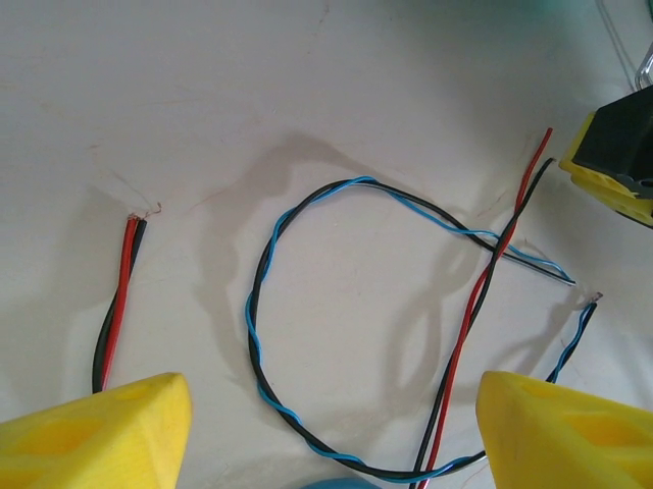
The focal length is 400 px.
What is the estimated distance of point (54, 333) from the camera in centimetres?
14.6

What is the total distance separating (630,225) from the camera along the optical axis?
321mm

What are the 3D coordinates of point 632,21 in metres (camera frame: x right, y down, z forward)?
(0.282, -0.206, 0.369)

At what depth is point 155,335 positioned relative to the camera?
161 millimetres

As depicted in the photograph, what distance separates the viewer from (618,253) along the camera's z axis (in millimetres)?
309

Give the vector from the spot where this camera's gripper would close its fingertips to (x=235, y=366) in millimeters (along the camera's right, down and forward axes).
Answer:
(-41, 18, 79)

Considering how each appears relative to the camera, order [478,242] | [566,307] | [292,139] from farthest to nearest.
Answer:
1. [566,307]
2. [478,242]
3. [292,139]

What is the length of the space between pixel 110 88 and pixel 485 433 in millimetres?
183

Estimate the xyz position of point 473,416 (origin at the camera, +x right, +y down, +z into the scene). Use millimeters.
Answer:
(83, 98, 226)

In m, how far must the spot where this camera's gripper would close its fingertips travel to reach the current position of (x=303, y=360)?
0.096

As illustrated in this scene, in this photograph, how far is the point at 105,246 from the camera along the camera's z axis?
157 millimetres

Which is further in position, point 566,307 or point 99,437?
point 566,307

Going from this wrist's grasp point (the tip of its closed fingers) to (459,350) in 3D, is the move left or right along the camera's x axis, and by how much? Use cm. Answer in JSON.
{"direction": "right", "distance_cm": 7.3}

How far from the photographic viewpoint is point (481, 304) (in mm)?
238

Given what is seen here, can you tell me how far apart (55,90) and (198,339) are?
11.5 cm

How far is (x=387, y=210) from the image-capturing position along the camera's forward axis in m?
0.219

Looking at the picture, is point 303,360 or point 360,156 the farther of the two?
point 360,156

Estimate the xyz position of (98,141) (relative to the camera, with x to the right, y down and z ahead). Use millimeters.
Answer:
(-93, -42, 162)

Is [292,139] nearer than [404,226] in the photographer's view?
Yes

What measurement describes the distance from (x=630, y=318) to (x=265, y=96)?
312mm

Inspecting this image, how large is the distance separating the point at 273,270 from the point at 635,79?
14.93 inches

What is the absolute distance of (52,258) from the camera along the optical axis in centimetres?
14.9

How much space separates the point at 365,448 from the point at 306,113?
169 millimetres

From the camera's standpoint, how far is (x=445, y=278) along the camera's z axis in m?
0.230

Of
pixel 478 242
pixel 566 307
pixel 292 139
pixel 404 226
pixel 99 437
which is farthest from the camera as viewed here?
pixel 566 307

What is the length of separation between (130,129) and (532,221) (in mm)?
246

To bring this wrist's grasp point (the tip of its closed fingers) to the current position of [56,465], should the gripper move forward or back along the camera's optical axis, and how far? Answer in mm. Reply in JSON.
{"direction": "back", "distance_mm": 33}
